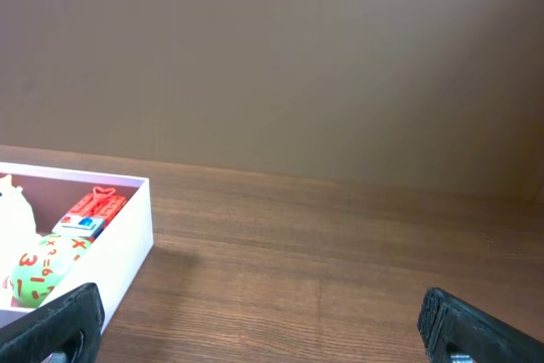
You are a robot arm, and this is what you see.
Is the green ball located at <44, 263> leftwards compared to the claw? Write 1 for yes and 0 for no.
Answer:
1
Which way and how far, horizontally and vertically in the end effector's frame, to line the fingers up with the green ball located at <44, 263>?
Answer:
Left 0.168 m, down 0.087 m
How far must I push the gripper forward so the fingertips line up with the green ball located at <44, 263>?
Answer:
Around 0.123 m
